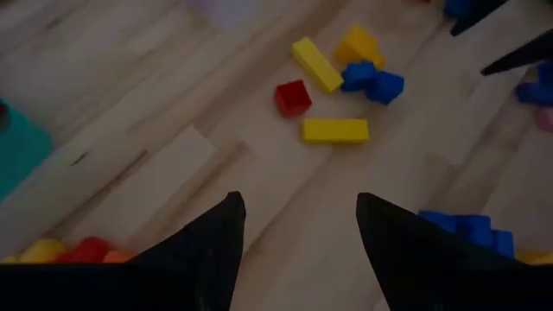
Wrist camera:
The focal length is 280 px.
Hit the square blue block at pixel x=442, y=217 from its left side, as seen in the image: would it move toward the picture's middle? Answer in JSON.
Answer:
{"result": "no"}
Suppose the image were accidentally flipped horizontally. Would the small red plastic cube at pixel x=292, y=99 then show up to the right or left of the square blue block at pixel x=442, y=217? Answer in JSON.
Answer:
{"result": "right"}
